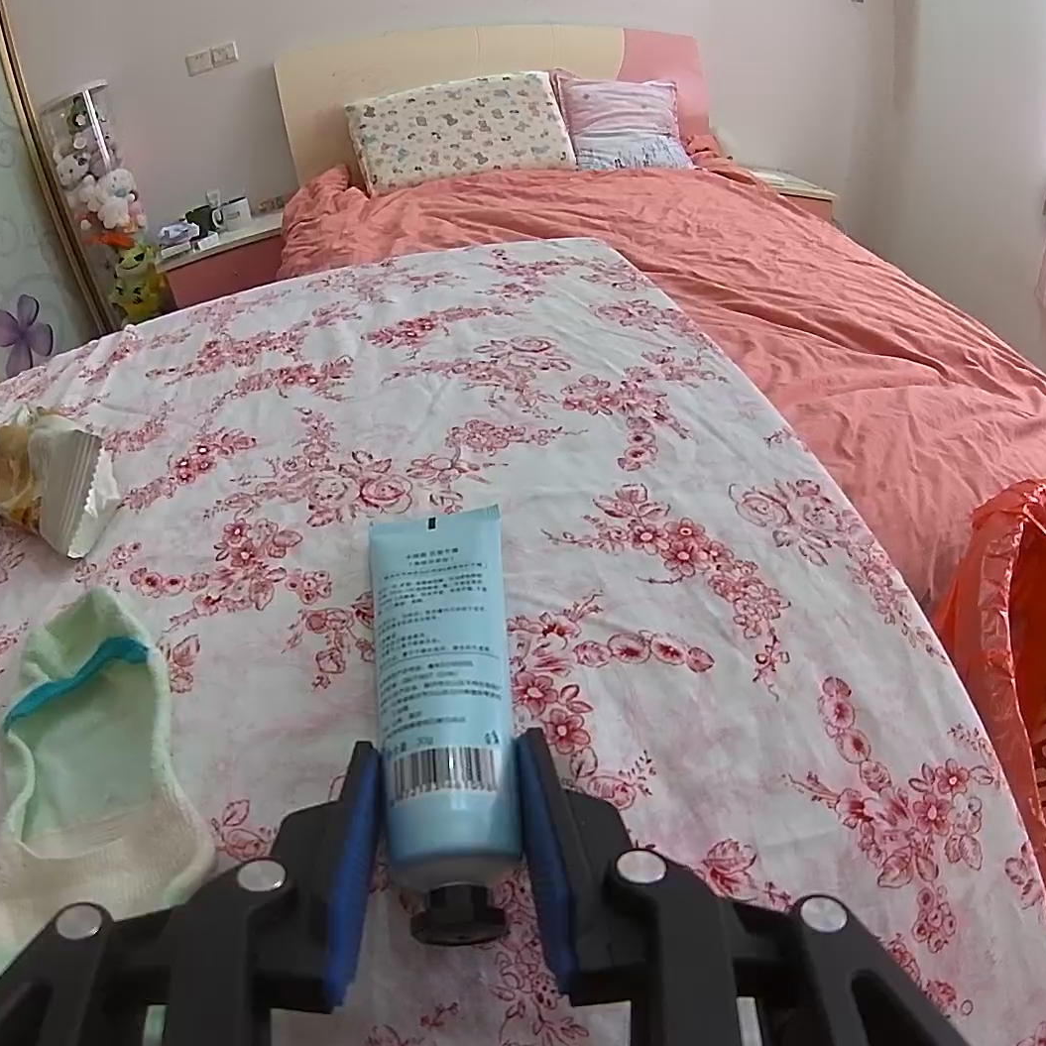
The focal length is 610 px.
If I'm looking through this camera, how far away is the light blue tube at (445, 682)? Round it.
12 centimetres
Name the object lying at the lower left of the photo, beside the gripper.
It is a pale green and white sock with a blue stripe.
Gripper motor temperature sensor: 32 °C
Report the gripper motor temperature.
The gripper motor temperature is 32 °C.
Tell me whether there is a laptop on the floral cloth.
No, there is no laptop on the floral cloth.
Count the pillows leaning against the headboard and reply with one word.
Two
